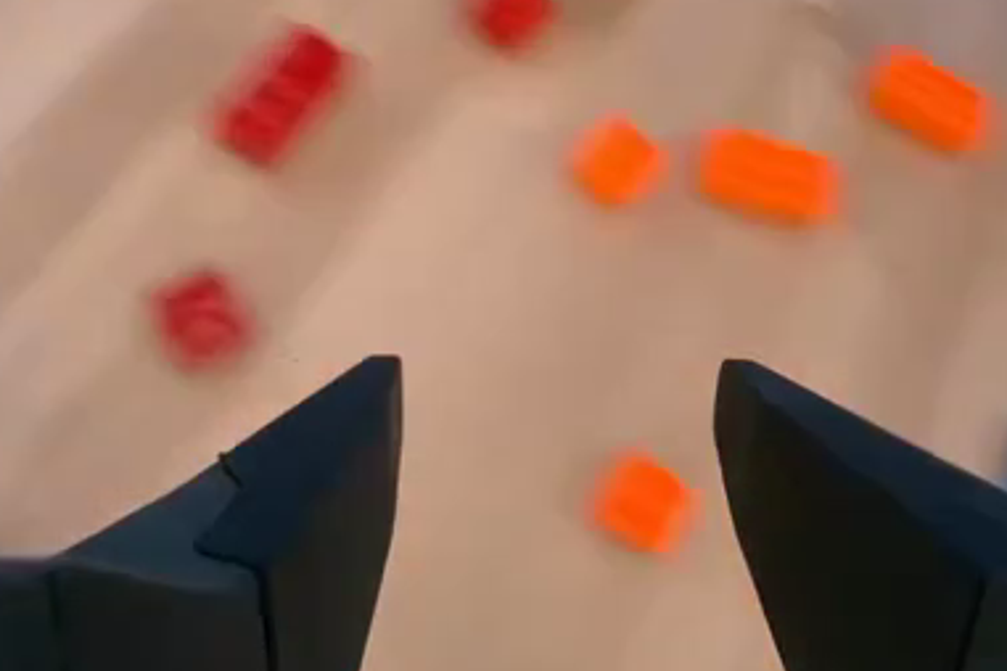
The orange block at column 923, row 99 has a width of 39 mm.
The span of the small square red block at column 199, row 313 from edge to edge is 31 mm.
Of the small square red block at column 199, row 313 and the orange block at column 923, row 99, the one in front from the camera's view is the small square red block.
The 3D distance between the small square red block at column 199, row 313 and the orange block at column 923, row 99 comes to 389 mm.
